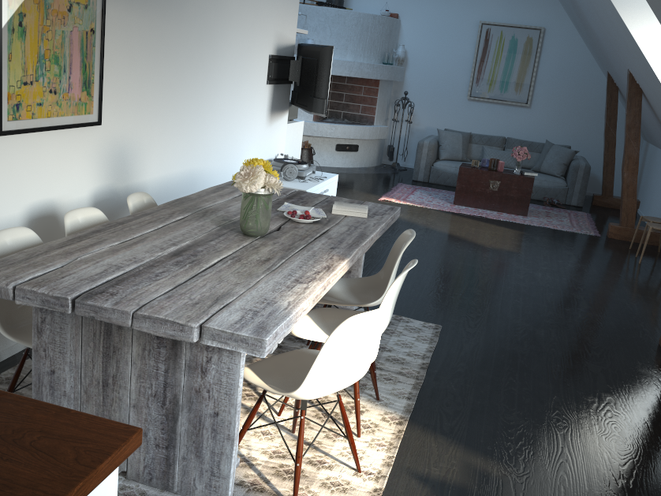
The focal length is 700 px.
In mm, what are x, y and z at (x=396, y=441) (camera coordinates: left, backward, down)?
(-298, -3177, 875)

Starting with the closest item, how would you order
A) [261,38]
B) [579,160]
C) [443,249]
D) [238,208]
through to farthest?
1. [238,208]
2. [261,38]
3. [443,249]
4. [579,160]

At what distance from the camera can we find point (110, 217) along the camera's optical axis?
4214mm

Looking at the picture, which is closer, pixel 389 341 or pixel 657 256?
pixel 389 341

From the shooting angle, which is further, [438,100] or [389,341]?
[438,100]

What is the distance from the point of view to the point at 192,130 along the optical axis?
5050 millimetres

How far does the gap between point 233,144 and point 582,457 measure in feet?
12.3

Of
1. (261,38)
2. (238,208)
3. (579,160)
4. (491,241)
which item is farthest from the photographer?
(579,160)

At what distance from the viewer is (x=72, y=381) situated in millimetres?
2629

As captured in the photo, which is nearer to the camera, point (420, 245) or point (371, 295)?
point (371, 295)

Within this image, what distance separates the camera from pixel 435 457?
3.09 metres

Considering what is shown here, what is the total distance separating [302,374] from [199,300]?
617 millimetres

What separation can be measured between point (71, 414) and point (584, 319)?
4.46m

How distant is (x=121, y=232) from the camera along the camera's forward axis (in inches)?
123

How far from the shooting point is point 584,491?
9.74ft

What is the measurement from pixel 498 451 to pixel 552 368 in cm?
116

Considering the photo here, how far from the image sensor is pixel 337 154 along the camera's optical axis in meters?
10.8

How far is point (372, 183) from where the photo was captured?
974cm

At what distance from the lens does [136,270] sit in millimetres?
2630

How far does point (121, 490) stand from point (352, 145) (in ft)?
28.4

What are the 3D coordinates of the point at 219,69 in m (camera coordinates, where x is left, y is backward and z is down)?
(0.84, -5.31, -1.36)

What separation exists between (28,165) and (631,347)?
12.7 ft

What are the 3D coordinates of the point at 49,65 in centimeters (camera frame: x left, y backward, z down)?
(137, -339, -89)
